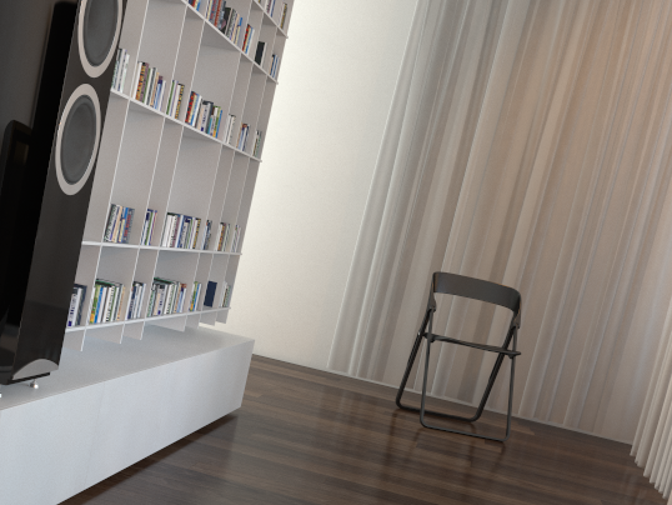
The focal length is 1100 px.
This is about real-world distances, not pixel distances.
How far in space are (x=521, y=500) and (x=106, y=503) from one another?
1914 millimetres

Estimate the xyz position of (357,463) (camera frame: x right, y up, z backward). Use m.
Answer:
(0.09, -0.81, -4.25)

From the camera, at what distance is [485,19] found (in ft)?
21.6

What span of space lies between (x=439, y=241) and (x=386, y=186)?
45 cm

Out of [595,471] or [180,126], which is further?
[595,471]

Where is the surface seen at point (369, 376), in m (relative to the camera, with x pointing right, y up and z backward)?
(0.20, -0.74, -6.58)

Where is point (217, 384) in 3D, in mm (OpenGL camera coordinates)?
(-456, -508, -4246)

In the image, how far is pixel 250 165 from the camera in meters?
4.73

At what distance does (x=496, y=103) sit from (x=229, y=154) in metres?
2.68

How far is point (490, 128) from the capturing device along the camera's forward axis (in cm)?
657

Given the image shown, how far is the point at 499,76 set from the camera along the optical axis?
6504mm

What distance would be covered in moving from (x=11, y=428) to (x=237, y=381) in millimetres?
2318

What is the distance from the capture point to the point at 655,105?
640cm

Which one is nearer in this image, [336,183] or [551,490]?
[551,490]

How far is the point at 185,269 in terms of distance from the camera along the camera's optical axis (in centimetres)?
407

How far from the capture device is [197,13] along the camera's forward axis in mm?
3474

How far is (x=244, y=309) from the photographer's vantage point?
7.06 metres

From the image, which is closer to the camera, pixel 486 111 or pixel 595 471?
pixel 595 471

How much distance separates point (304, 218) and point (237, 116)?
2.77 m

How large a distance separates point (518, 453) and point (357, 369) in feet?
4.68

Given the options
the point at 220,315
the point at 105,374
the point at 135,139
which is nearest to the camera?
the point at 105,374

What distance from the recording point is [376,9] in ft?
22.9

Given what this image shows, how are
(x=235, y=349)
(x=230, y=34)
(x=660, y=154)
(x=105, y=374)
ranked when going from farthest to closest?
(x=660, y=154)
(x=235, y=349)
(x=230, y=34)
(x=105, y=374)
